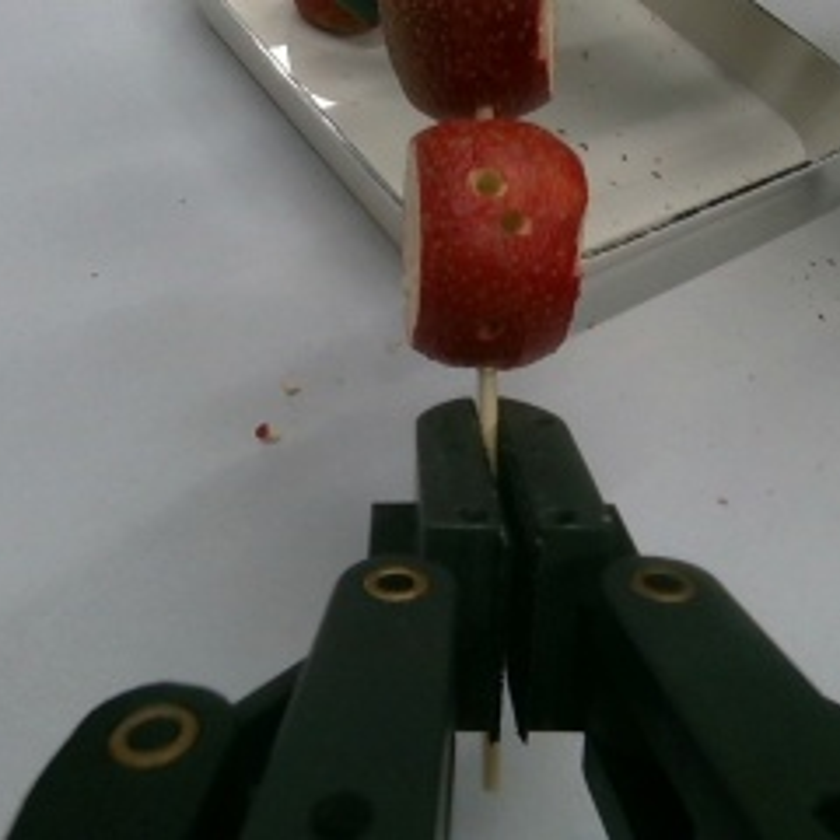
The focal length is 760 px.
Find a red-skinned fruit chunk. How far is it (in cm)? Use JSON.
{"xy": [495, 176], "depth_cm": 8.2}
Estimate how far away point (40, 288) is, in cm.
14.3
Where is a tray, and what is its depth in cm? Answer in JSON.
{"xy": [708, 113], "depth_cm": 21.4}
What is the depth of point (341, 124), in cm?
18.1
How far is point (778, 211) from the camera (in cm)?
20.0
